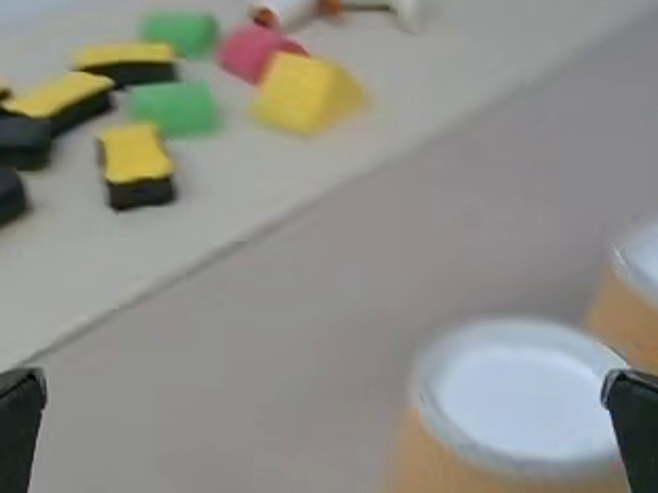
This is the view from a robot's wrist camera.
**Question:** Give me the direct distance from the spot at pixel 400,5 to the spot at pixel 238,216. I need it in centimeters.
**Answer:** ~32.6 centimeters

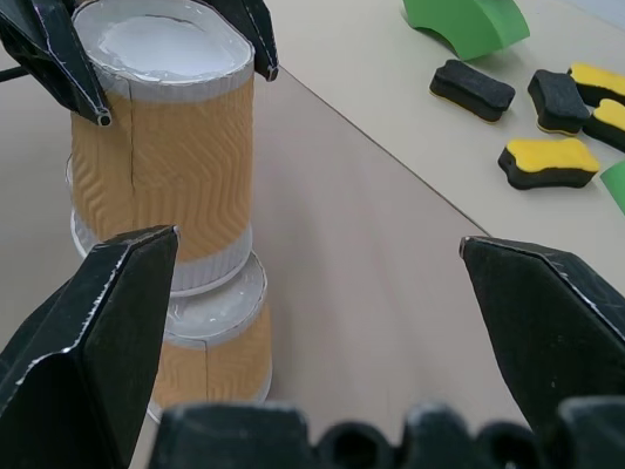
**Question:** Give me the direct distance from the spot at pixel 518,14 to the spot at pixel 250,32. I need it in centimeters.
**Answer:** ~40.8 centimeters

